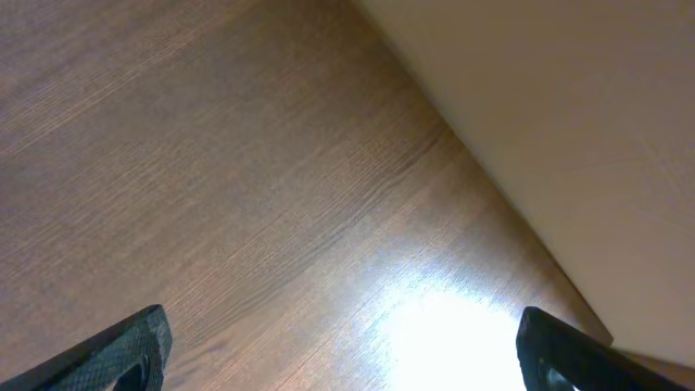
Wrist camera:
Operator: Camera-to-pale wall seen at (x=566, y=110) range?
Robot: 32.4 cm
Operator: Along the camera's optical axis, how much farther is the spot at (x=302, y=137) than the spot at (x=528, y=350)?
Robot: 32.5 cm
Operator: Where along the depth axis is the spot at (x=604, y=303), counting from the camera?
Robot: 46.1 cm
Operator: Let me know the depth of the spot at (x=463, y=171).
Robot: 46.3 cm
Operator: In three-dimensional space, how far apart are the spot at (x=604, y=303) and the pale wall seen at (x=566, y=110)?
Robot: 29.5 cm
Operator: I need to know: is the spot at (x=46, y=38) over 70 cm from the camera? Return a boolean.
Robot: false
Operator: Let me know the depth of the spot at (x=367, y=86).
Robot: 44.2 cm
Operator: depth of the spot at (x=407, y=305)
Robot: 42.3 cm
